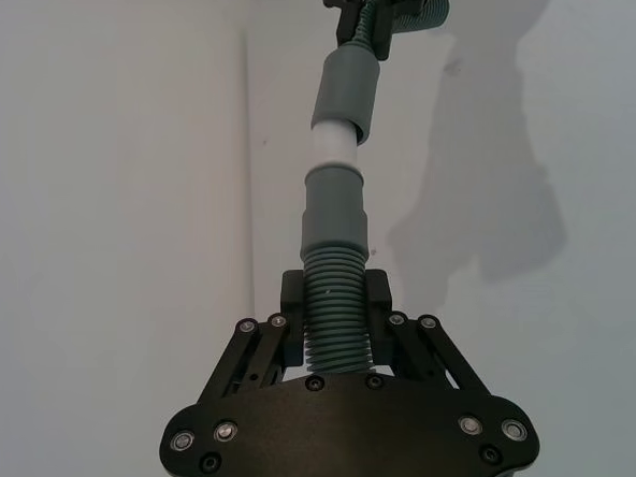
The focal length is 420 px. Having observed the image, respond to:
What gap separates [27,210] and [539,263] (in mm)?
440

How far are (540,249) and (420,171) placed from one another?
11.9 cm

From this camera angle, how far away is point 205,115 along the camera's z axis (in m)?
0.571

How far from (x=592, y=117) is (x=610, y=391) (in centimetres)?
16.2

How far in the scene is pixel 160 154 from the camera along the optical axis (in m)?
0.524

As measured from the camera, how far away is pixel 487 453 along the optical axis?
0.095 m

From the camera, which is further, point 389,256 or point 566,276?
point 389,256

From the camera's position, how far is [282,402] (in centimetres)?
10.9

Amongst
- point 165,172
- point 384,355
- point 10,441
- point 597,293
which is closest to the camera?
point 384,355

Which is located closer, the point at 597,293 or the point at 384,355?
the point at 384,355

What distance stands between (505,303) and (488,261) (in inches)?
1.34

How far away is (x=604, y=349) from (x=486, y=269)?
8.7 cm

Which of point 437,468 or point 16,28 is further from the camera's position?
point 16,28

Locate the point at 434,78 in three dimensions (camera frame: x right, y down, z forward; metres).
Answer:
(0.099, -0.135, 0.356)

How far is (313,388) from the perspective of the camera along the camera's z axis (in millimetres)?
114

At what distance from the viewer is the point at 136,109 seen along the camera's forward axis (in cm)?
51.3

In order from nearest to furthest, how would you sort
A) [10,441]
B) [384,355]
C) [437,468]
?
[437,468] → [384,355] → [10,441]

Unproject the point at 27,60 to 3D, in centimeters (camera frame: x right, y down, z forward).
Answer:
(-29.6, -18.1, 42.8)

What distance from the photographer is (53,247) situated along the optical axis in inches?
16.07

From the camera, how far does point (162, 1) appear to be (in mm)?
550

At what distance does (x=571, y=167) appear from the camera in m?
0.267

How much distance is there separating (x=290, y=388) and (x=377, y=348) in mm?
42

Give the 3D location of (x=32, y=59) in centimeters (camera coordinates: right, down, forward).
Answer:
(-29.2, -18.3, 43.1)
